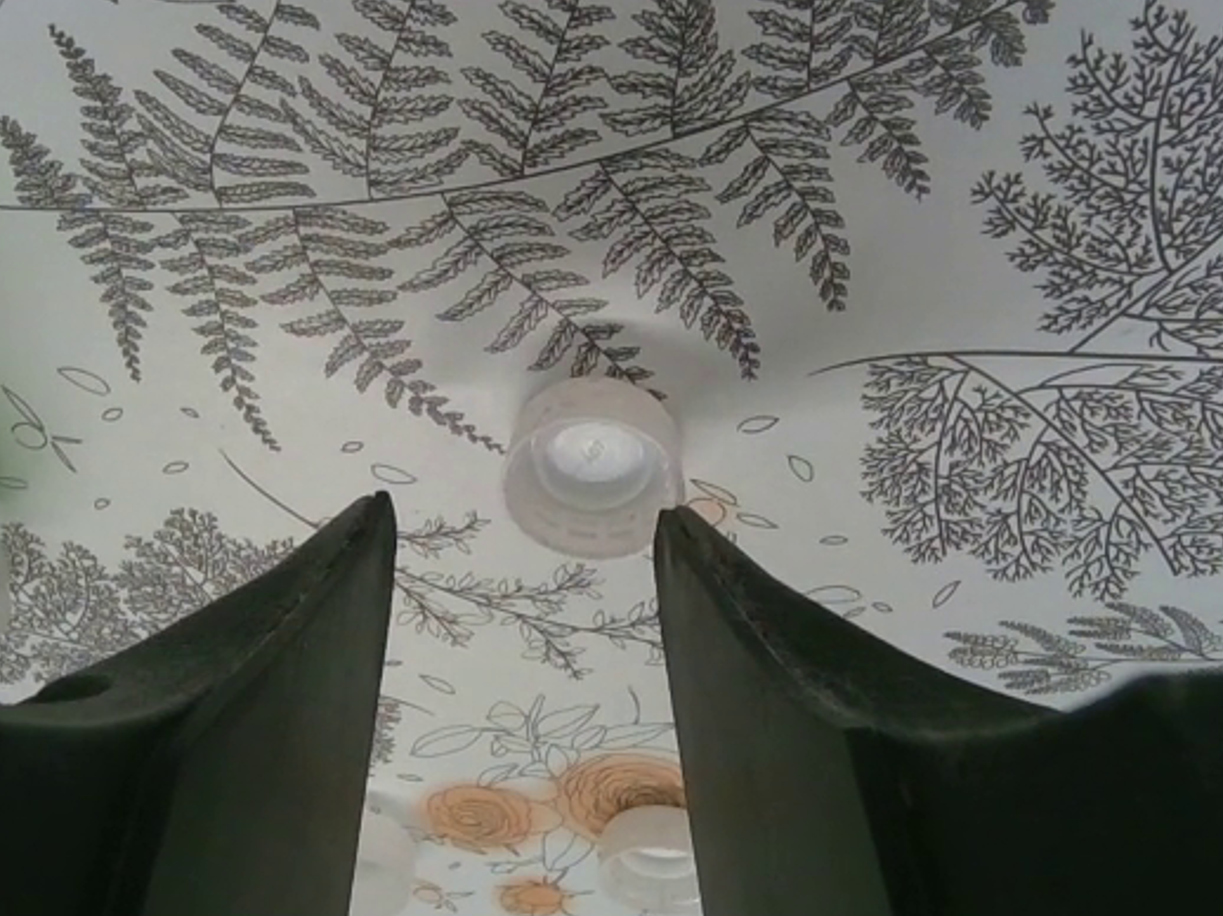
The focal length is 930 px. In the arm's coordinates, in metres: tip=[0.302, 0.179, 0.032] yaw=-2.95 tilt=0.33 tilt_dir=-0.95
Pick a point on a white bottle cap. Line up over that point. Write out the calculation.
White bottle cap: pixel (593, 456)
Going straight down, the gripper lands at: (534, 472)
Error right in the picture ≈ 0.010 m
Error up in the picture ≈ 0.002 m
Picture right, in the arm's axes = (cos(yaw), sin(yaw)) = (cos(-2.95), sin(-2.95)) = (-0.982, -0.190)
Picture up, in the arm's axes = (-sin(yaw), cos(yaw)) = (0.190, -0.982)
Move = error right × picture right + error up × picture up = 0.010 × (-0.982, -0.190) + 0.002 × (0.190, -0.982) = (-0.009, -0.004) m
Target = tip + move = (0.302, 0.179) + (-0.009, -0.004) = (0.293, 0.175) m
Distance to move = √((-0.009)² + (-0.004)²) = 0.010 m
Lined up before the move (within 0.02 m)? 0.010 < 0.02, so yes
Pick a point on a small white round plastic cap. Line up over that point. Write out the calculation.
Small white round plastic cap: pixel (648, 858)
Going straight down, the gripper lands at: (534, 472)
Error right in the picture ≈ 0.028 m
Error up in the picture ≈ -0.120 m
Picture right, in the arm's axes = (cos(yaw), sin(yaw)) = (cos(-2.95), sin(-2.95)) = (-0.982, -0.190)
Picture up, in the arm's axes = (-sin(yaw), cos(yaw)) = (0.190, -0.982)
Move = error right × picture right + error up × picture up = 0.028 × (-0.982, -0.190) + (-0.120) × (0.190, -0.982) = (-0.050, 0.113) m
Target = tip + move = (0.302, 0.179) + (-0.050, 0.113) = (0.252, 0.292) m
Distance to move = √((-0.050)² + 0.113²) = 0.124 m
Lined up before the move (within 0.02 m)? 0.124 ≥ 0.02, so no
